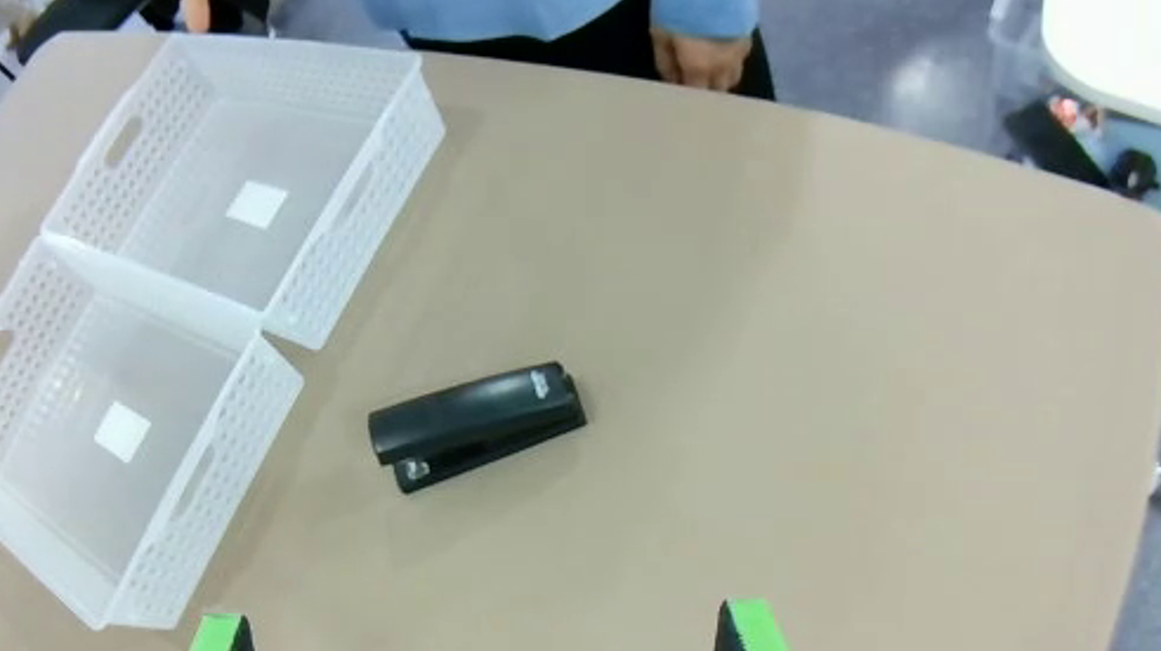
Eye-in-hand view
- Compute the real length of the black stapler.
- My estimate is 11.2 cm.
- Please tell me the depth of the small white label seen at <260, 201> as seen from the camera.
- 65.7 cm, roughly.
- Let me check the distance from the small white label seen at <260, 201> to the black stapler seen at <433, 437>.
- About 30.0 cm.
